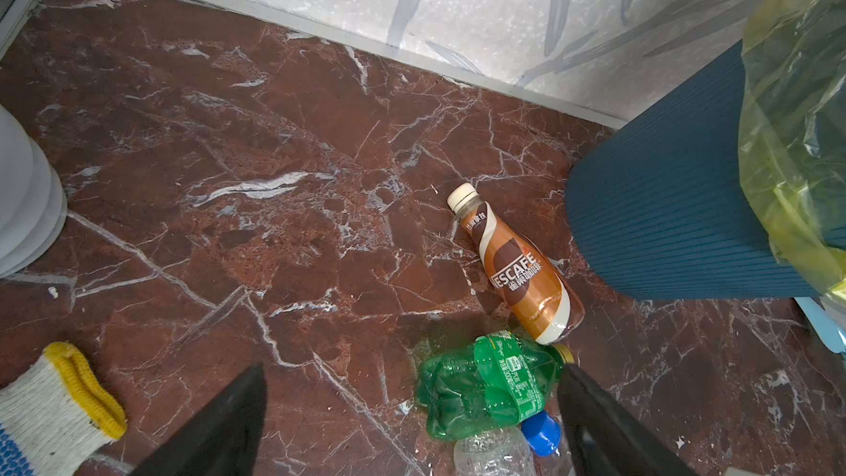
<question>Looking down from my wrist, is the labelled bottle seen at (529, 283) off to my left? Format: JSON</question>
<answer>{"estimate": false}</answer>
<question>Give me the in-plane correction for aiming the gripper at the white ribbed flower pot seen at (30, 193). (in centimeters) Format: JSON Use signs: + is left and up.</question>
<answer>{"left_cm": 23.3, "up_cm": 0.3}</answer>
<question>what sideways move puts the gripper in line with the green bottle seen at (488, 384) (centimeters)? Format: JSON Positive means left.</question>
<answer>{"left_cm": -6.8}</answer>
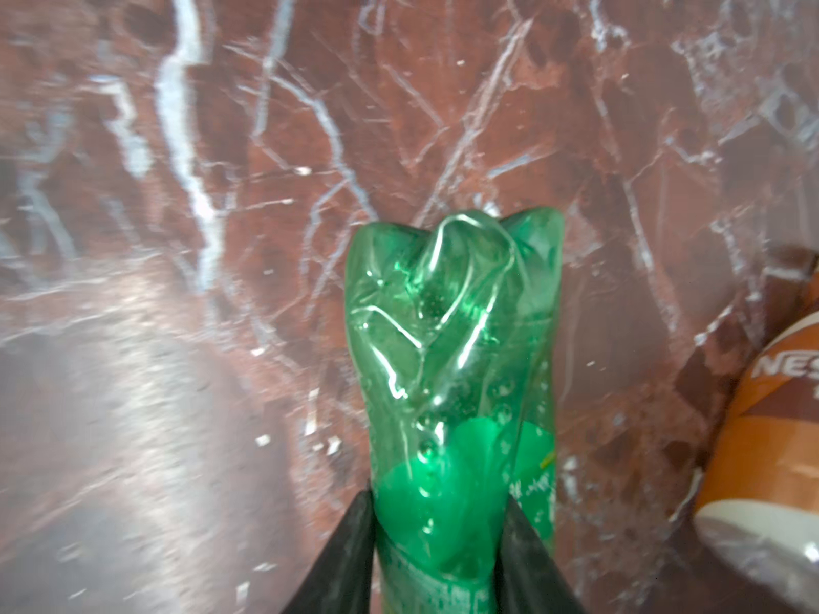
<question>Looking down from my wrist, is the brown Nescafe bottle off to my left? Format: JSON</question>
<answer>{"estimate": false}</answer>
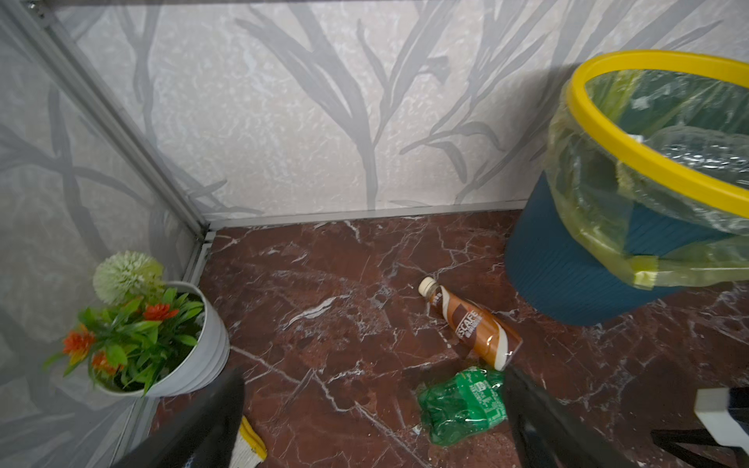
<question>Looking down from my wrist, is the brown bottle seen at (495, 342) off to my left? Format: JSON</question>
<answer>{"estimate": false}</answer>
